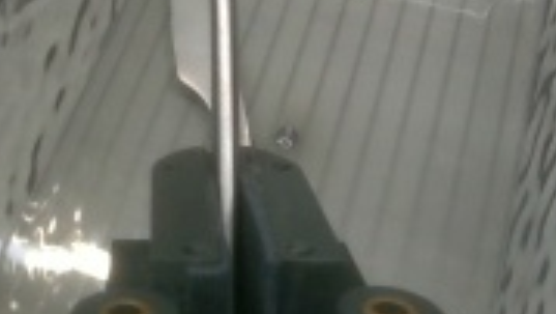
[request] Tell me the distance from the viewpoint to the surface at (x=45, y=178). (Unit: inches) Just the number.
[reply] 8.7
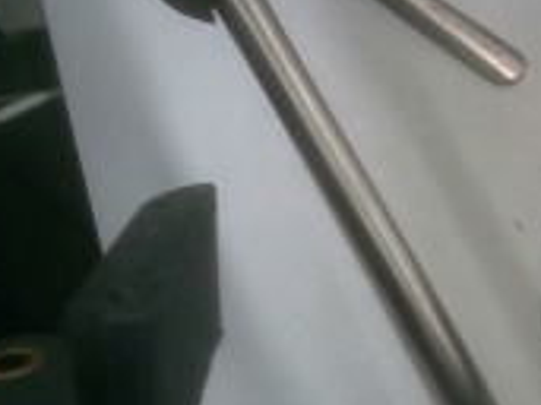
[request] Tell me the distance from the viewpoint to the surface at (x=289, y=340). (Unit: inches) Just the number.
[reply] 7.2
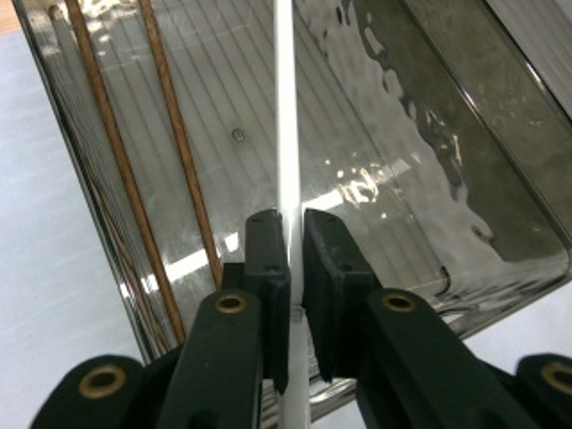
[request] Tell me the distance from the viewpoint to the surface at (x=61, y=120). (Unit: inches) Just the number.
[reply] 5.2
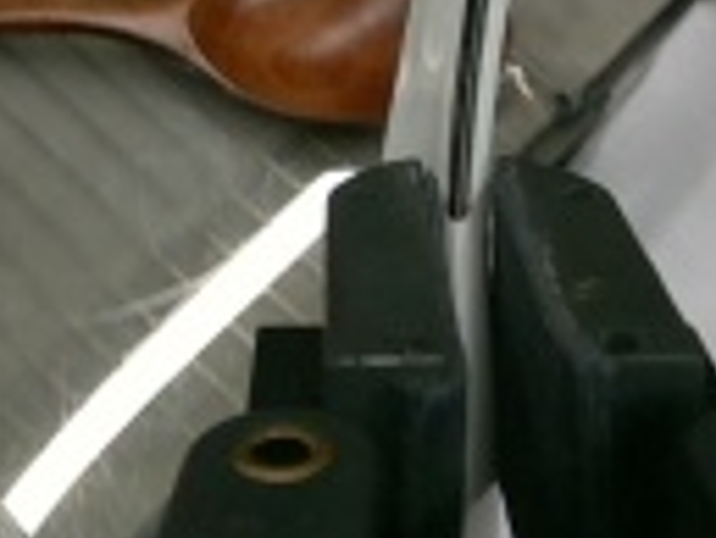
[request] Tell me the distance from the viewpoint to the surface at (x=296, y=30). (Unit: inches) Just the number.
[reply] 9.6
